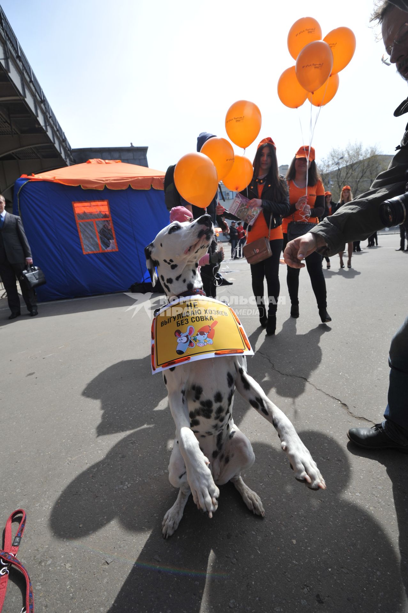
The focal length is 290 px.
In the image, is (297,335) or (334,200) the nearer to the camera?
(297,335)

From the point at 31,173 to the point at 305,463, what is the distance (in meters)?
18.8

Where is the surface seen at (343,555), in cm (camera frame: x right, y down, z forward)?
(65, 116, 135)

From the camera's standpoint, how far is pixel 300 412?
240 cm

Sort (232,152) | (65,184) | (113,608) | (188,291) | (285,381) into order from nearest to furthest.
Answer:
(113,608)
(188,291)
(285,381)
(232,152)
(65,184)

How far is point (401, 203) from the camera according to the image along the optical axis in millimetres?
1468

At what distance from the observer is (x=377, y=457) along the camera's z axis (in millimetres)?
1881

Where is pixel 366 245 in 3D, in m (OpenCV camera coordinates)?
(7.21, -2.68, 12.82)

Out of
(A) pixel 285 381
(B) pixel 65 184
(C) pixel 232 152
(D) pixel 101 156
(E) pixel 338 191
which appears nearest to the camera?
(A) pixel 285 381

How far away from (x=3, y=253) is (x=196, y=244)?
20.1 feet

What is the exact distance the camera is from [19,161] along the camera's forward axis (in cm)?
1514

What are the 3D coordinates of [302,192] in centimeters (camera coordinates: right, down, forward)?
(135, -157, 399)

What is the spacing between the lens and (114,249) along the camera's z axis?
27.6 feet

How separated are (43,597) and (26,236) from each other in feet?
27.2

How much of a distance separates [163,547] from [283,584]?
1.95ft

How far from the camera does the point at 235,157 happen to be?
3.82 meters

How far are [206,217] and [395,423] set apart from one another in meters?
1.77

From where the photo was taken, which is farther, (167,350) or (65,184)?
(65,184)

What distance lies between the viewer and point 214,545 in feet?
4.79

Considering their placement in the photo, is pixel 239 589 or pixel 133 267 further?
pixel 133 267

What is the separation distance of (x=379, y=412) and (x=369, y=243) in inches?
489

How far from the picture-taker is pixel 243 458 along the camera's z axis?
1638 mm

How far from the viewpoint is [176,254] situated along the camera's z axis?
1.87 m
